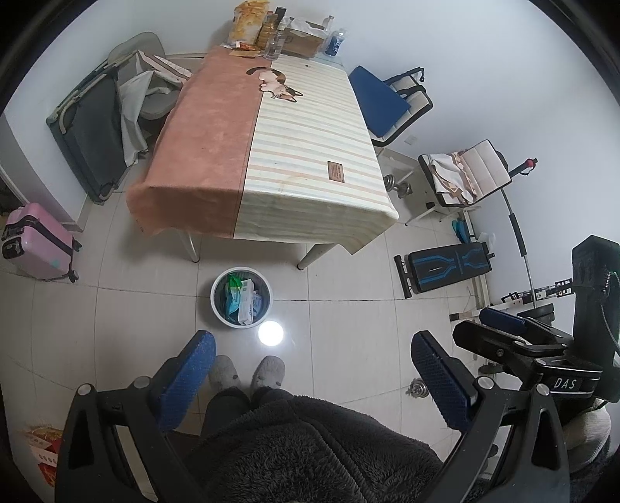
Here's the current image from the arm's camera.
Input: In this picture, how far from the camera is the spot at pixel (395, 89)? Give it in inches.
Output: Looks like 46.7 inches.
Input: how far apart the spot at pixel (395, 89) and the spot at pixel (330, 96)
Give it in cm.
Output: Best guess: 73.6 centimeters.
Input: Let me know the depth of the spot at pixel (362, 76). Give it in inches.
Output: Its depth is about 44.8 inches.
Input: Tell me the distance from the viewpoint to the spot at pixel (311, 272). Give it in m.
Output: 1.338 meters.
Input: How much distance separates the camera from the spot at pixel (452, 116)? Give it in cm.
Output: About 141.8 centimeters.
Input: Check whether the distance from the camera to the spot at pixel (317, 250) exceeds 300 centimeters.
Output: nope
